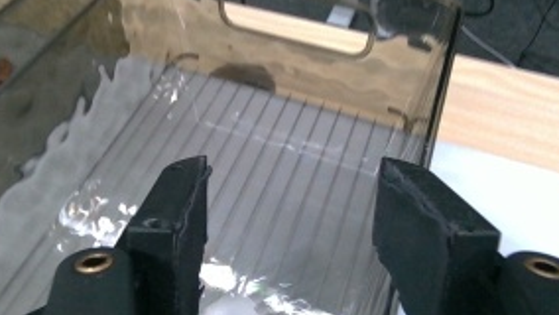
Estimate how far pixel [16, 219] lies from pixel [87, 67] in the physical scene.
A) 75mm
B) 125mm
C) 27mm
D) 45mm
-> A
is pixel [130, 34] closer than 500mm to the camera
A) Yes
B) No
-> A
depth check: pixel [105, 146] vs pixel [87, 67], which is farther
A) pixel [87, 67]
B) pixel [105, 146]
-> B
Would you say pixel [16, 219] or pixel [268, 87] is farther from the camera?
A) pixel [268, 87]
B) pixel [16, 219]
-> A
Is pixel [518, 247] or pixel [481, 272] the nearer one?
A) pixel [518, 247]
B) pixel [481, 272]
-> B
